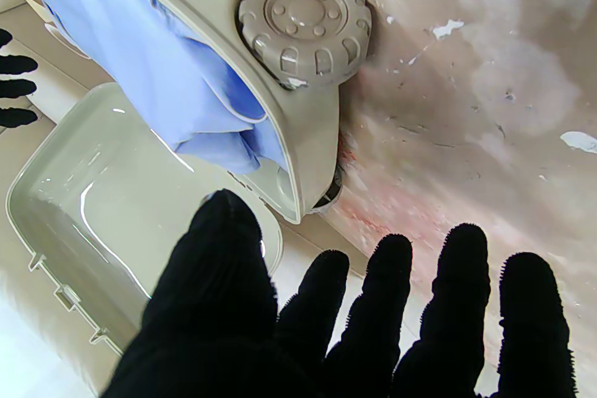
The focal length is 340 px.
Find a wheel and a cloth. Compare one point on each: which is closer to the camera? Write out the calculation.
Wheel: at (306, 24), depth ≈ 14.3 cm
Cloth: at (193, 100), depth ≈ 17.1 cm
Comparison: 14.3 < 17.1
Answer: wheel
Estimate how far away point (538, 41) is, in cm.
11.6
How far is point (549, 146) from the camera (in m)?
0.143
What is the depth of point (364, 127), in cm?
23.0
